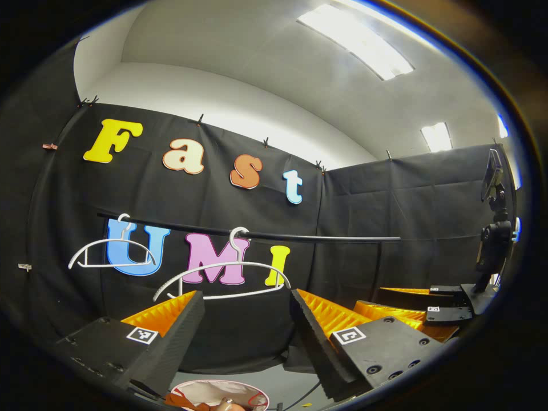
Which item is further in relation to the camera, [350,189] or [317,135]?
[317,135]

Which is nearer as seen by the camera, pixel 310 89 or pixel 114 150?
pixel 114 150

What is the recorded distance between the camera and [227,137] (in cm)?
110.0

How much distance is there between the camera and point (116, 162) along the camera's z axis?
648 millimetres

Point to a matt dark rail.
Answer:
(316, 238)

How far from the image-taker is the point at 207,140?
1.01 metres

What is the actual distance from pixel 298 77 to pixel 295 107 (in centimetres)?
47.2

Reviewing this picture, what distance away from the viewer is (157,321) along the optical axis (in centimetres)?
7.9

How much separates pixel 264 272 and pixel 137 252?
0.67 m

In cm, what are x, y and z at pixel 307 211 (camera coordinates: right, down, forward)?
(23.6, 4.7, 126.2)

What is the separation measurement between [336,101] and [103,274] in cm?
287.6

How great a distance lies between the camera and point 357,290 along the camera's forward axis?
2.668ft

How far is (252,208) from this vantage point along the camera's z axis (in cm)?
104.8

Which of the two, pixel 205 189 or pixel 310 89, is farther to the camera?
pixel 310 89

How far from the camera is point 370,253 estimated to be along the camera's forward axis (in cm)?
85.1

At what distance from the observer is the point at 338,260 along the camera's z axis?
1047 mm

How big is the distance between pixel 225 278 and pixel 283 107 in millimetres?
2155

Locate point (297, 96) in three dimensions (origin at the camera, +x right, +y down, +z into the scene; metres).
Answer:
(0.380, -1.648, 2.037)
